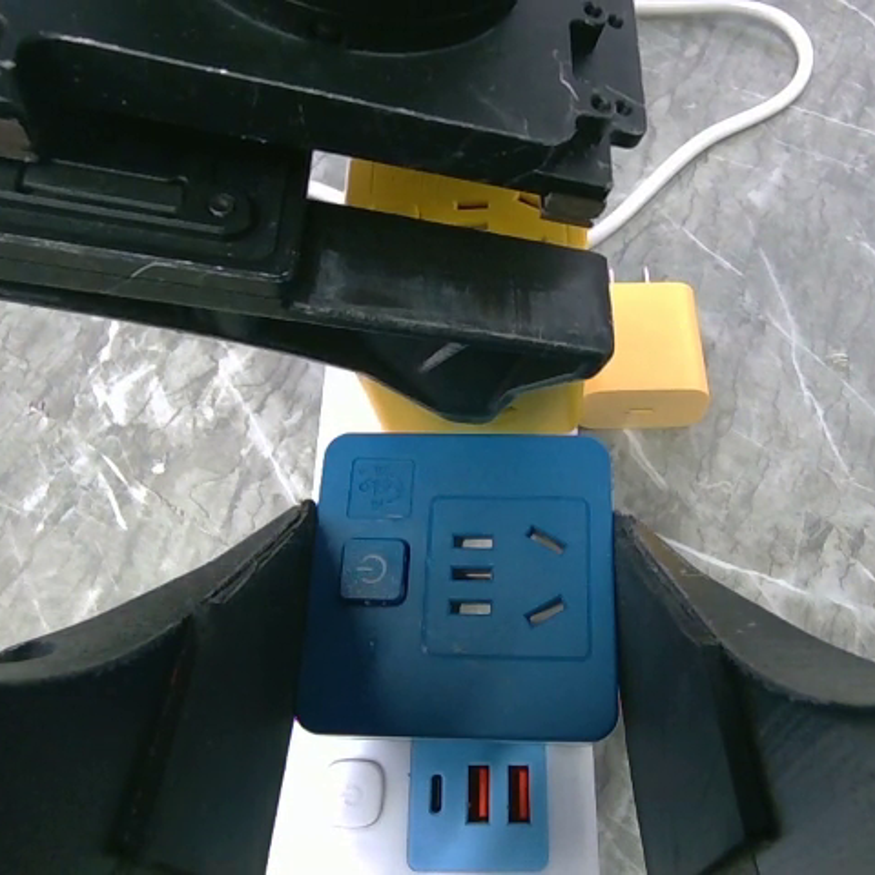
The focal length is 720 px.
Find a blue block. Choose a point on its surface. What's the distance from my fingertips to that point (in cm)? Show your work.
Where the fingertips would meet: pixel (466, 527), depth ≈ 14.9 cm
Blue block: pixel (491, 646), depth ≈ 13.0 cm
Ahead = object depth - fingertip depth = 13.0 - 14.9 = -1.9 cm
Right of the fingertips ≈ 0.5 cm
Down from the fingertips ≈ 2.0 cm
Straight-line distance = sqrt(ahead^2 + right^2 + down^2) = sqrt((-1.9)^2 + 0.5^2 + 2.0^2) = 2.8 cm
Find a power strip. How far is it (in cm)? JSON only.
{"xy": [341, 821], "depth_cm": 17.2}
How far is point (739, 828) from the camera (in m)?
0.070
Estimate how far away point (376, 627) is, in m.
0.132
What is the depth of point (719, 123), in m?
0.304
